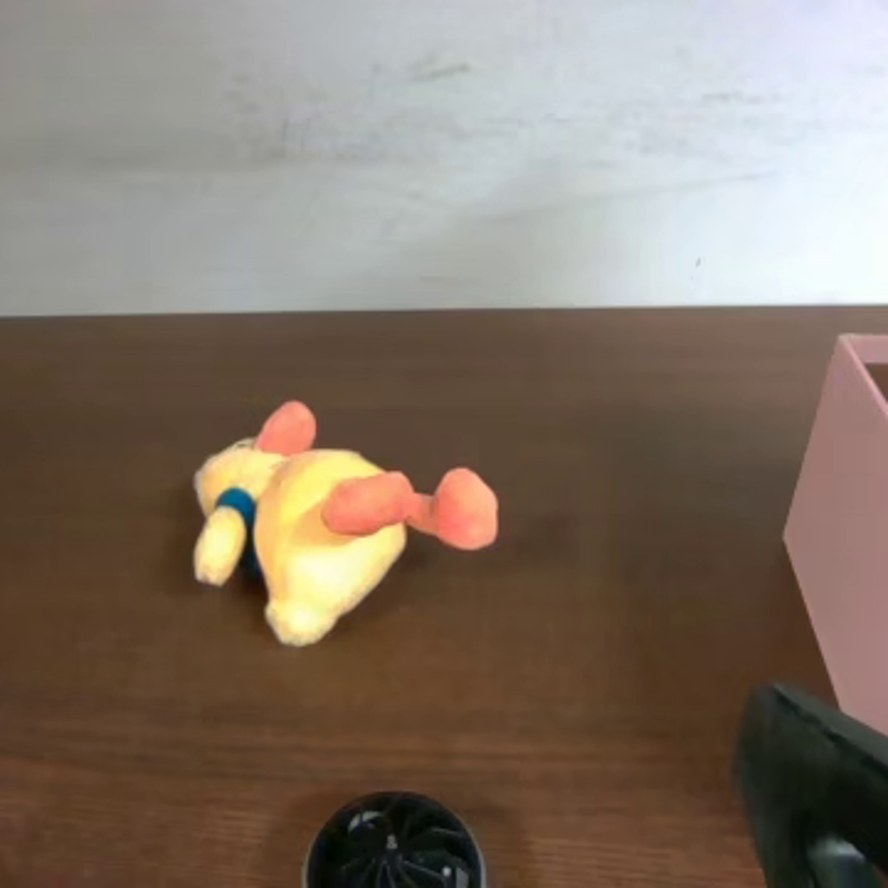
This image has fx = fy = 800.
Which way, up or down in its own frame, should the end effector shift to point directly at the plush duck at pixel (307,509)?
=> down
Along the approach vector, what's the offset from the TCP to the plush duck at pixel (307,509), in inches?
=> 8.2
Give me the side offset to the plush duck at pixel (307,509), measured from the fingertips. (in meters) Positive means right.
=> -0.022
